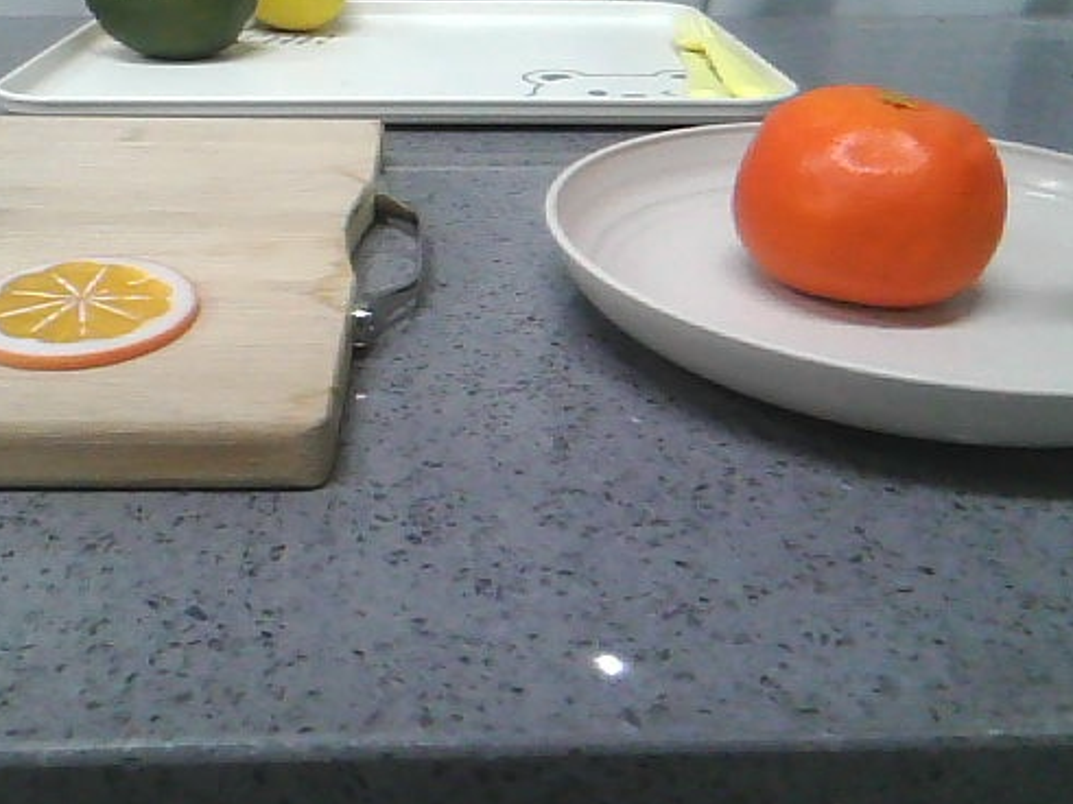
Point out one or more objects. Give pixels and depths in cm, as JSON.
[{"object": "orange mandarin", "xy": [851, 193], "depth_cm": 28.0}, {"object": "green lime", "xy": [164, 1], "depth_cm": 57.2}]
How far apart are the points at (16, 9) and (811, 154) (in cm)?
62.8
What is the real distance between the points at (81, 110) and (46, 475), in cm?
28.8
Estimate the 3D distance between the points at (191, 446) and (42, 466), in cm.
3.3
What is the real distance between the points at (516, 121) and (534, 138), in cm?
1.2
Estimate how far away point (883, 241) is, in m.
0.279
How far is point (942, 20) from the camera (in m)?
0.781
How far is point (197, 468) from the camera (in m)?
0.229
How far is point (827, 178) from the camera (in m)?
0.283
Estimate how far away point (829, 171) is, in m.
0.283
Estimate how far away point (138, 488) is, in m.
0.231
